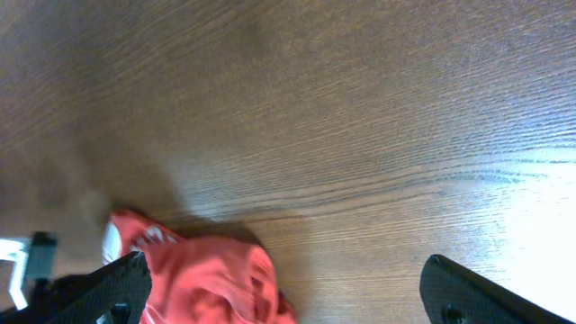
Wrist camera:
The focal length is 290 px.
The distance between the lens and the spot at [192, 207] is 31.2 centimetres.
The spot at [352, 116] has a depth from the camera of 22.2 centimetres.
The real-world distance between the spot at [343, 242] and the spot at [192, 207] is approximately 16.1 centimetres.
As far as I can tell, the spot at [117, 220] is 33.9 centimetres from the camera.
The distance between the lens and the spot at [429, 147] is 21.1 centimetres.
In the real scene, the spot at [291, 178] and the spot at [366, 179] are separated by 6.5 centimetres, point to point.
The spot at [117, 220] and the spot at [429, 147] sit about 33.7 centimetres from each other.
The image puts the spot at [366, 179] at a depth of 23.6 centimetres.
